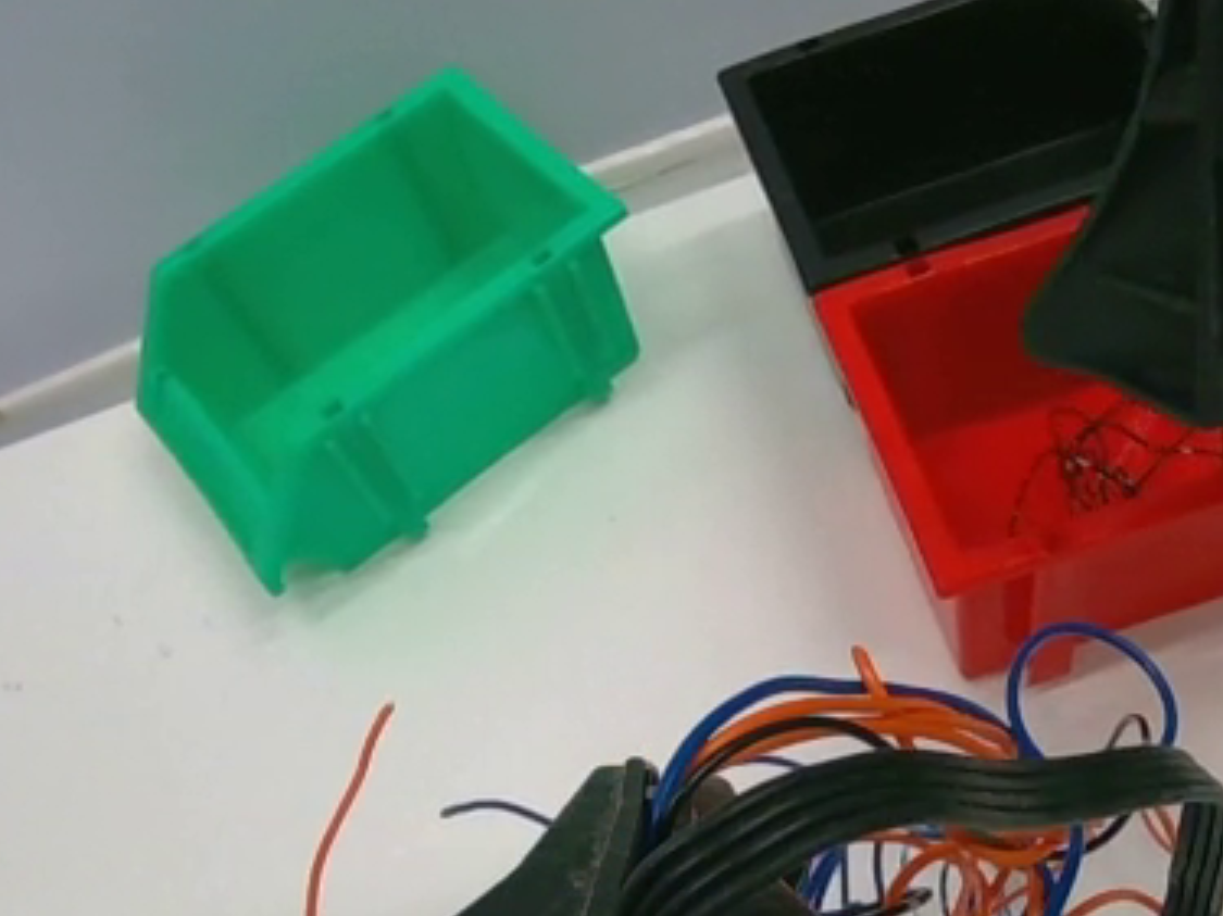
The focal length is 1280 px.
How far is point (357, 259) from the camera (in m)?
0.514
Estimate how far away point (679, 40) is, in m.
0.540
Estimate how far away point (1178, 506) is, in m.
0.342
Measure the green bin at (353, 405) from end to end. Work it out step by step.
Actual size ≈ 18.7 cm
Edge pixels: (187, 471), (593, 181)
Size in pixels = sqrt((593 - 187)^2 + (471 - 181)^2) = 499 px
